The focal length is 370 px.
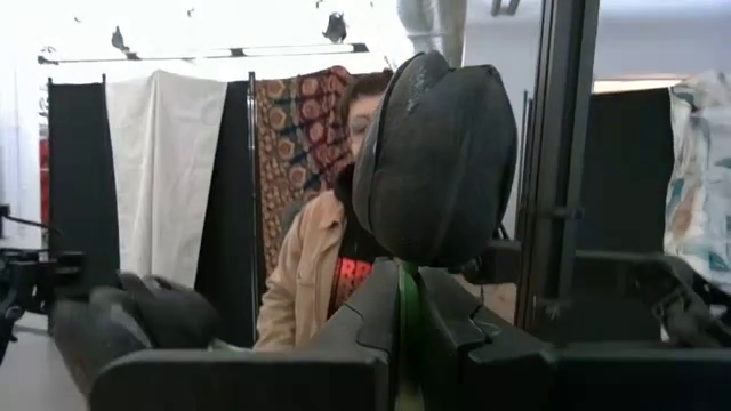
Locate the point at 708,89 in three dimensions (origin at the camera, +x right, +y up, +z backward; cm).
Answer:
(171.2, 60.2, -184.6)

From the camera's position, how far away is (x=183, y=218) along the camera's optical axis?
2.140 meters

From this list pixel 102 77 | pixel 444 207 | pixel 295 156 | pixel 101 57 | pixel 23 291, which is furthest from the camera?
pixel 101 57

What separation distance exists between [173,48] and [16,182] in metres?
1.878

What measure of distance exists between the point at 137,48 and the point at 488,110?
4666 millimetres

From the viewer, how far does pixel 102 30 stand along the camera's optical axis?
377.6 cm

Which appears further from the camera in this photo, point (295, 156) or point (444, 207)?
point (295, 156)

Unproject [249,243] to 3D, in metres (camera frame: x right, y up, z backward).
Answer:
(-0.680, -0.198, -2.109)

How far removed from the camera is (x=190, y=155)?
2.125m

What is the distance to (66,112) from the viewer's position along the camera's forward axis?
240.3 centimetres

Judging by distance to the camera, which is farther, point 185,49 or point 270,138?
point 185,49

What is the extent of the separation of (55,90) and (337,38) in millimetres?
2265

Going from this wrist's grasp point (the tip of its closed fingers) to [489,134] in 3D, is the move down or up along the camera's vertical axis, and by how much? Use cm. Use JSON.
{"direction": "up", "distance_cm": 3.5}

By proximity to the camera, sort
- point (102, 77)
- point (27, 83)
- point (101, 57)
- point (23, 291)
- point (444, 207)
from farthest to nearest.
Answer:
point (101, 57) → point (27, 83) → point (102, 77) → point (23, 291) → point (444, 207)

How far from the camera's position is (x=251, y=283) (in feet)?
6.981

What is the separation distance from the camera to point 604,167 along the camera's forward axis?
1.983m

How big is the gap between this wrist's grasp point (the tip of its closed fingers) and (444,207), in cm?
3.6

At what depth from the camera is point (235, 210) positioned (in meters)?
2.129

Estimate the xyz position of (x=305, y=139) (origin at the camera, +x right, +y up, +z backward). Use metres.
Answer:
(-0.333, 0.363, -1.945)

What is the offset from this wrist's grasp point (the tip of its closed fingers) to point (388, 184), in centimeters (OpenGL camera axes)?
(-0.6, 2.5, 2.7)

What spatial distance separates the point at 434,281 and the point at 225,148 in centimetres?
224.6

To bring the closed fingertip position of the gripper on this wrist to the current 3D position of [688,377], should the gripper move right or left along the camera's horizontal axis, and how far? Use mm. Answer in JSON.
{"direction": "right", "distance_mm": 21}

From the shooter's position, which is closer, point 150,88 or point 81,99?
point 150,88

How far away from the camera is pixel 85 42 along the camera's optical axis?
3.794m

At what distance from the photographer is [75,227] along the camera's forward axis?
2.446 m

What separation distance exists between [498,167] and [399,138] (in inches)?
0.91

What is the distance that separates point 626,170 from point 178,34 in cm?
398.1
